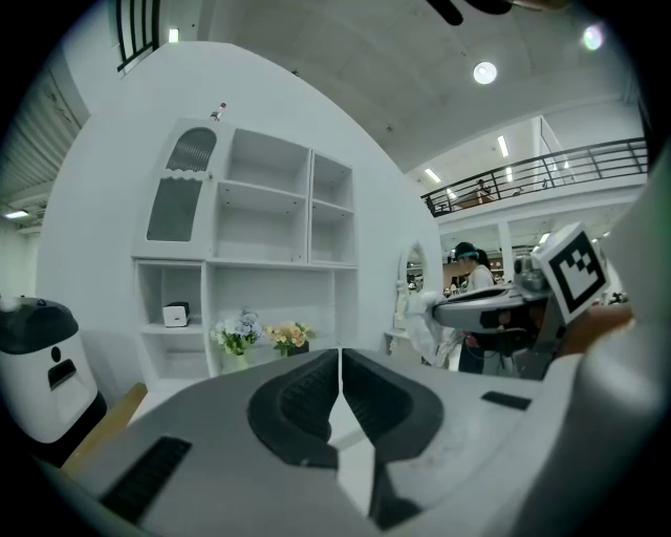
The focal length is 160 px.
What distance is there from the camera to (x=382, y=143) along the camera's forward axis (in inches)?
166.80

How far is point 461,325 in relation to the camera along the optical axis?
143 millimetres

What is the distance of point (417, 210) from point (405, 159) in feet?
12.699

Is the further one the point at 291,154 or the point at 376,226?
the point at 376,226

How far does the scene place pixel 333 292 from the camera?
1.047 meters

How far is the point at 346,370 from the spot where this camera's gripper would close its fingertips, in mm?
21

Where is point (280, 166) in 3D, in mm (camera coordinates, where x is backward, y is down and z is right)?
(-845, -640, -353)

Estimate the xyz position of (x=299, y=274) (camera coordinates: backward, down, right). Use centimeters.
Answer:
(-92.8, 3.0, -22.8)

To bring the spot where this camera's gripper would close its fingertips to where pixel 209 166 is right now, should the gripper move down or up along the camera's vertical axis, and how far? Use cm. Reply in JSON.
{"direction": "up", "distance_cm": 46.9}

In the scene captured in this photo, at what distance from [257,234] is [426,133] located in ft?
18.015

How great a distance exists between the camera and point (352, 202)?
0.880 metres

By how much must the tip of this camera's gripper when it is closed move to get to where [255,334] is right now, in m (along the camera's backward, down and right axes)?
(-0.453, 0.206, -0.336)

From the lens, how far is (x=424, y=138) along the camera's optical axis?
352.1cm

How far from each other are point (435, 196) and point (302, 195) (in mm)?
5114

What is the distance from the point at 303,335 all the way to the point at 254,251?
19.97 inches

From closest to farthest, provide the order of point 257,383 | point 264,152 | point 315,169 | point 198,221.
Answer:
point 257,383 → point 198,221 → point 264,152 → point 315,169

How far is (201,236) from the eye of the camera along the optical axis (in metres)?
0.458

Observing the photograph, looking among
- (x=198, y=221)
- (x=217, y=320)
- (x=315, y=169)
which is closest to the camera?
(x=198, y=221)

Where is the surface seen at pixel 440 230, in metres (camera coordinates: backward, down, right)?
(-3.805, -1.072, 2.830)

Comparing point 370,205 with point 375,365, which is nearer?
point 375,365

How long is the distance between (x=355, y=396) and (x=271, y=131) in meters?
1.349

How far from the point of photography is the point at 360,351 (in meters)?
0.099

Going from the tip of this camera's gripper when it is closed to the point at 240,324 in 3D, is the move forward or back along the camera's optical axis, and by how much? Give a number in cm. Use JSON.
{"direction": "forward", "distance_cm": 43.1}

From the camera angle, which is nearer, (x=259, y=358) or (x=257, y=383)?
(x=257, y=383)

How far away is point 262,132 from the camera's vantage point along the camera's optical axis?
1.946ft

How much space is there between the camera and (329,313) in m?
1.021

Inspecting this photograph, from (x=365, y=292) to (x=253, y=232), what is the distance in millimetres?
872
